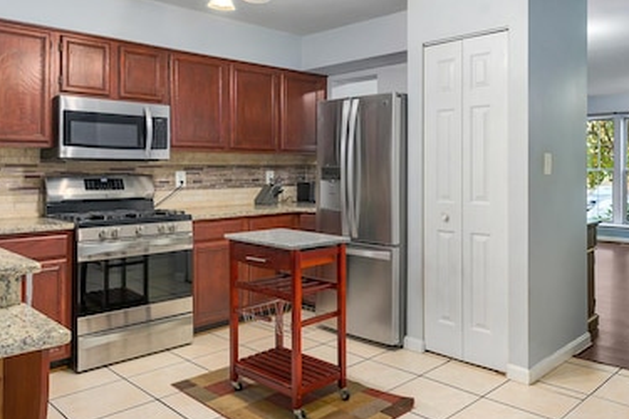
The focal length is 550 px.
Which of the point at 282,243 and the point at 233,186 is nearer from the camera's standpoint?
the point at 282,243

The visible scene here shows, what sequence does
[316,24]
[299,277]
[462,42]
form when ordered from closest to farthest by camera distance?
[299,277] → [462,42] → [316,24]

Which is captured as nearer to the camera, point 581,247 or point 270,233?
point 270,233

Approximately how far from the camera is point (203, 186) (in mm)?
4848

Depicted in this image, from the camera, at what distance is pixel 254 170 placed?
523cm

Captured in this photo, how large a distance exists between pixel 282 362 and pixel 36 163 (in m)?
2.29

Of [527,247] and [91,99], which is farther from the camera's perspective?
[91,99]

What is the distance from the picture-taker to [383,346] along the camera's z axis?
3.87 m

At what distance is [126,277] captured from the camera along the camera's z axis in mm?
3699

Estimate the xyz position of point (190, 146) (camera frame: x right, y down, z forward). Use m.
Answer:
(-0.98, -0.50, 4.40)

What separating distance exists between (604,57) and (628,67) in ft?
2.81

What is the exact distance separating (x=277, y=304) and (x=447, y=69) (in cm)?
182

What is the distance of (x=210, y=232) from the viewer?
422 cm

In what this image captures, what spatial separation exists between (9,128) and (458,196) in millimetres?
2885

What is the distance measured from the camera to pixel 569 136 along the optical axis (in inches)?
139

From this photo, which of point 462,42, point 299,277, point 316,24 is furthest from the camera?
point 316,24

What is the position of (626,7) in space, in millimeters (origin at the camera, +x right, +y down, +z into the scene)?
(2424, -1570, 4093)

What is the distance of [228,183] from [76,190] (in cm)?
138

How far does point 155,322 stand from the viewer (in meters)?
3.82

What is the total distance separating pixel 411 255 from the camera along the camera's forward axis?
12.4ft

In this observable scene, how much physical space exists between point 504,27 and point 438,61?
489mm

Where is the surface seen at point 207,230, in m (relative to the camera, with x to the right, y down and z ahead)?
(-0.80, 0.15, 4.20)

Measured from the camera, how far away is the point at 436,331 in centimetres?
365
